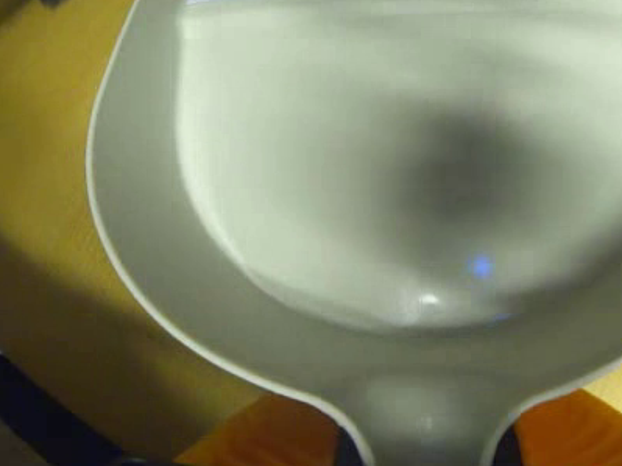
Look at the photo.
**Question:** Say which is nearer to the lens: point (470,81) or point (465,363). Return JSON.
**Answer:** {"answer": "point (465,363)"}

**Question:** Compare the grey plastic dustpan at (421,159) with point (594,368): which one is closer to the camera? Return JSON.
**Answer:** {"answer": "point (594,368)"}

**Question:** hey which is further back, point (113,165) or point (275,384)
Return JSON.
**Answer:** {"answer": "point (113,165)"}

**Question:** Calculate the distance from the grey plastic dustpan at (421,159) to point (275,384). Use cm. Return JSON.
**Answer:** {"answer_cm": 9.4}

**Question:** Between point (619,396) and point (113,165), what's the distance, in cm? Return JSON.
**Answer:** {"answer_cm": 22.6}

